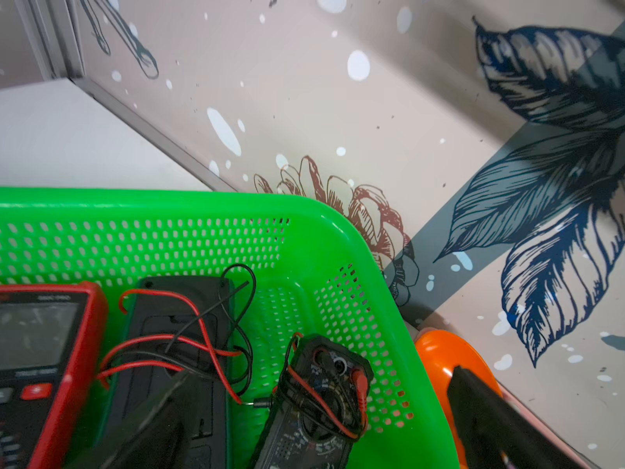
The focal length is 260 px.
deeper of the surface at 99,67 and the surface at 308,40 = The surface at 99,67.
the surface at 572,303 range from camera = 0.28 metres.
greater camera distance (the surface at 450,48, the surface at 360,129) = The surface at 360,129.
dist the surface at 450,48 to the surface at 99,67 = 0.48 metres.
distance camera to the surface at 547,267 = 0.27 metres.
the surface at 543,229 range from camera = 0.26 metres.
